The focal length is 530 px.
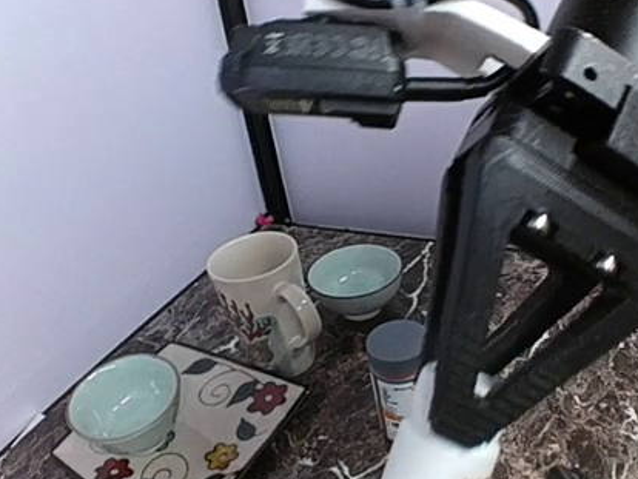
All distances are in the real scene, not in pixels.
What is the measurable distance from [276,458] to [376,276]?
26.2 centimetres

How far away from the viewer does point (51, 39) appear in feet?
1.824

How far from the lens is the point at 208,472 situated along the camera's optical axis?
0.445m

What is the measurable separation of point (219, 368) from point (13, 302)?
26.1 centimetres

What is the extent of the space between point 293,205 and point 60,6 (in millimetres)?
532

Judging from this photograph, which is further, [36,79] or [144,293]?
[144,293]

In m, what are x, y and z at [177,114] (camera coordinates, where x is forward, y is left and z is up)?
(0.748, 0.209, 0.182)

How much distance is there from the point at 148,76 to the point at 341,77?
2.085 ft

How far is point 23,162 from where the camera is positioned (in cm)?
54.9

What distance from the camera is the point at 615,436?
1.280 feet

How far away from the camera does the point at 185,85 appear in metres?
0.752

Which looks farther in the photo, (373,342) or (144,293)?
(144,293)

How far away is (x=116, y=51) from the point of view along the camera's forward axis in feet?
2.099

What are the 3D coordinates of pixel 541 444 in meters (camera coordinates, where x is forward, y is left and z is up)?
(0.407, -0.190, -0.179)

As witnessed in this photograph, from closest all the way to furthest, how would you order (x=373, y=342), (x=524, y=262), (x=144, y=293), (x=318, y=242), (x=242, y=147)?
(x=373, y=342), (x=524, y=262), (x=144, y=293), (x=318, y=242), (x=242, y=147)

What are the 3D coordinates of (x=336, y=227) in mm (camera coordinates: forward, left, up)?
(922, -31, 21)

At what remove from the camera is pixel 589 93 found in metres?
0.099

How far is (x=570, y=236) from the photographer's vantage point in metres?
0.117

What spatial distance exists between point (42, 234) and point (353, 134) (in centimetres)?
47.8

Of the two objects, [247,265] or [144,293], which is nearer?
[247,265]

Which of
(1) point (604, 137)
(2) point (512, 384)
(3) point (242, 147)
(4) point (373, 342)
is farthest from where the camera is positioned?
(3) point (242, 147)

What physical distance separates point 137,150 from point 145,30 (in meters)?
0.170

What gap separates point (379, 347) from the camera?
1.342 ft
